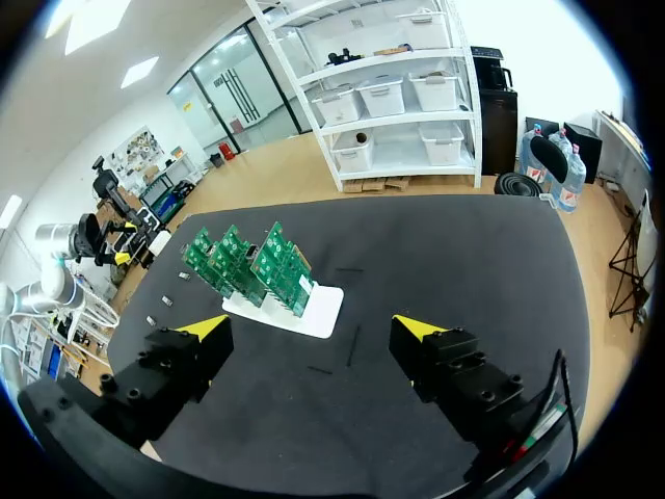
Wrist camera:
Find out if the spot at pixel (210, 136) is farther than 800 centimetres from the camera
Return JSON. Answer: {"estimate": false}
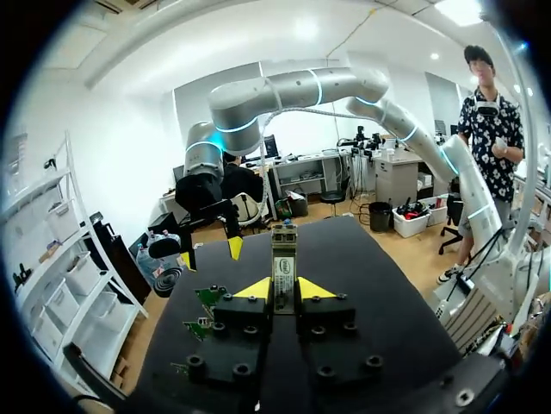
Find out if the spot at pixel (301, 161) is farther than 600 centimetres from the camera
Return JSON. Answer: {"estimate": false}
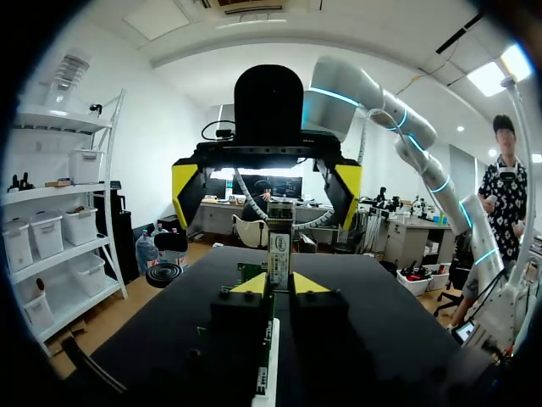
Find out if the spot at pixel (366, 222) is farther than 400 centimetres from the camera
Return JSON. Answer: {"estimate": false}
